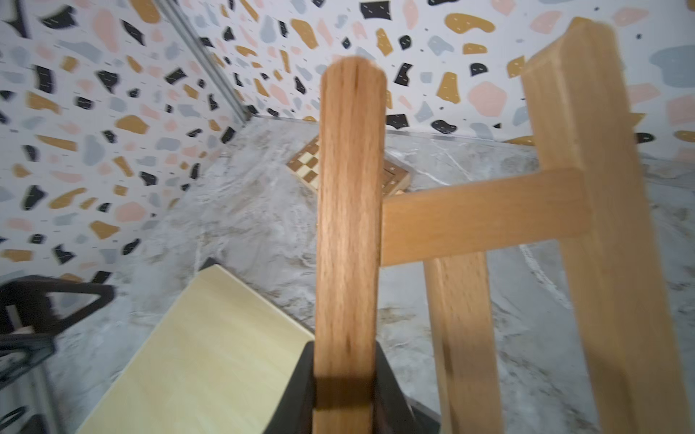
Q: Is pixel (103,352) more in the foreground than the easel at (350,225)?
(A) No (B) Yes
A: (A) No
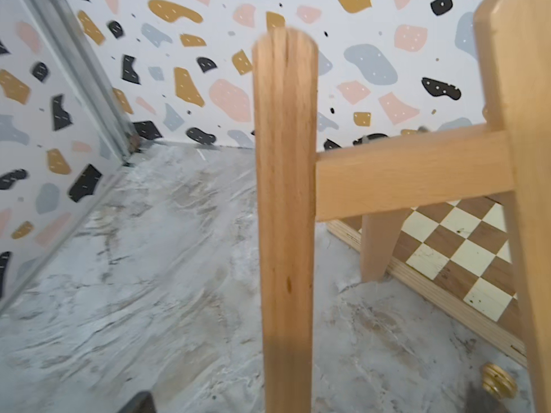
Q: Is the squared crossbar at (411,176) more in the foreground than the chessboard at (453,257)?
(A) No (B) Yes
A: (B) Yes
